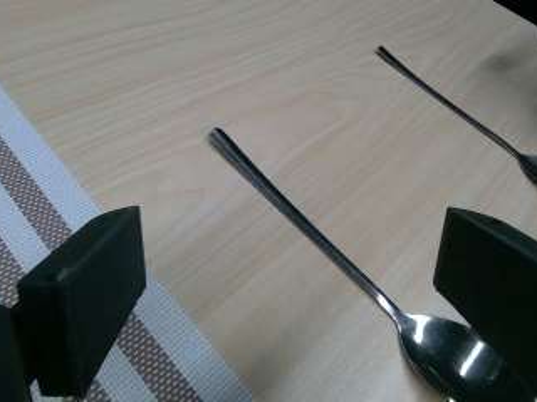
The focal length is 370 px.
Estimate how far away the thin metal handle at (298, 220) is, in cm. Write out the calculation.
True span ~ 13.3 cm
Endpoints: (211, 132), (399, 321)
Span in pixels = sqrt((399 - 211)**2 + (321 - 132)**2) = 267 px
Depth = focal length * true span / span in pixels = 370 * 13.3 / 267 = 18.4 cm
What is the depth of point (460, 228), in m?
0.09
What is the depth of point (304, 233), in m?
0.18
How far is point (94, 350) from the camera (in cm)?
7.1
